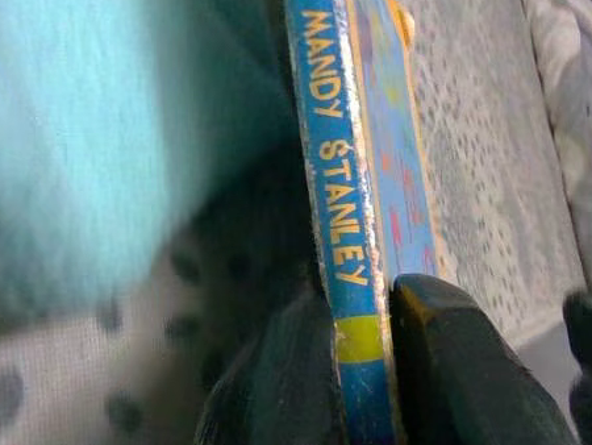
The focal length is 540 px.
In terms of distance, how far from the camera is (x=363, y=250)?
0.258ft

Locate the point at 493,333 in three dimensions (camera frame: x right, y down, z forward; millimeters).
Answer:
(28, 16, 74)

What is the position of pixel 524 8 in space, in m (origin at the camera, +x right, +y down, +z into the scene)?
(0.394, -0.368, 0.923)

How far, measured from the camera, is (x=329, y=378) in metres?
0.066

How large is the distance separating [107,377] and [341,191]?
0.165ft

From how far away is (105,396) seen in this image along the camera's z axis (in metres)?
0.090

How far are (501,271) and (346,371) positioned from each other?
1.284 ft

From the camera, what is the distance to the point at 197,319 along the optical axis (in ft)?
0.356

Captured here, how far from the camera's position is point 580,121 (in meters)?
0.880

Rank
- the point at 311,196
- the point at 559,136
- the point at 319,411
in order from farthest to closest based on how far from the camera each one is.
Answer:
1. the point at 559,136
2. the point at 311,196
3. the point at 319,411

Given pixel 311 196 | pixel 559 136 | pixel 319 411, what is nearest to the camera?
pixel 319 411

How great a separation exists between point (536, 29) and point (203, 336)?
3.210ft

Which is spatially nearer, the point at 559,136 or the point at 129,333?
the point at 129,333

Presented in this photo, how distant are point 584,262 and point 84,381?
93.7cm

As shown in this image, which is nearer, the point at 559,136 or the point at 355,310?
the point at 355,310

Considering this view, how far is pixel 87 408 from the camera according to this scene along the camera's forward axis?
87 mm

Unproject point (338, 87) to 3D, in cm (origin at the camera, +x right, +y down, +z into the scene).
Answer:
(0.7, -2.0, 8.2)

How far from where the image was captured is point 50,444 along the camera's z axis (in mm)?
81

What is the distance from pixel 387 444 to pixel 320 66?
0.186 ft

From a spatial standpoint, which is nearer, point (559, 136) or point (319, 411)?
point (319, 411)

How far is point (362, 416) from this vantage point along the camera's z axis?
0.246 ft

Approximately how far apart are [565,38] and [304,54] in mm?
976

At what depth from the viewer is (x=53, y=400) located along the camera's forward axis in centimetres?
8.3
